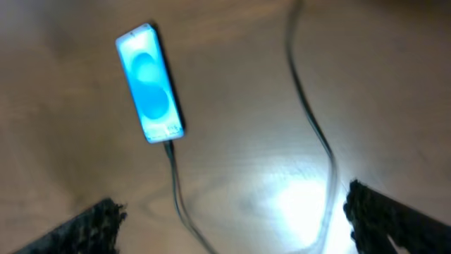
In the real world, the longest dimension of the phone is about 6 in.
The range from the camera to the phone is 13 in.
